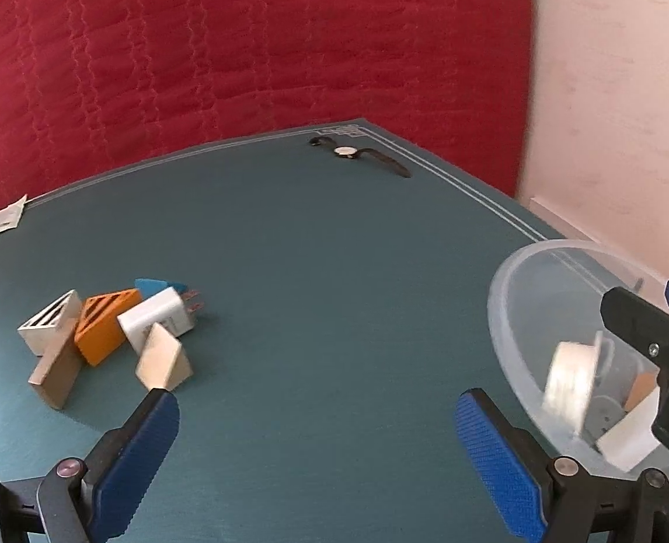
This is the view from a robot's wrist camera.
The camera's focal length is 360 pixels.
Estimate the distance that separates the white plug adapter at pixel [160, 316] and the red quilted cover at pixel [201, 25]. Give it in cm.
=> 51.3 cm
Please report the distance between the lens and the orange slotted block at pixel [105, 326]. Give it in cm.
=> 20.3 cm
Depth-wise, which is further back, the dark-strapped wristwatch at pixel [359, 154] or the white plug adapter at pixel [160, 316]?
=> the dark-strapped wristwatch
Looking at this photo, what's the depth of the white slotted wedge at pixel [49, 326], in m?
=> 0.191 m
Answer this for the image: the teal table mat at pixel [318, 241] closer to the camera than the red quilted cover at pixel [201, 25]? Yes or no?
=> yes
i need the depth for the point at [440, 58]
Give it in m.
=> 0.643 m
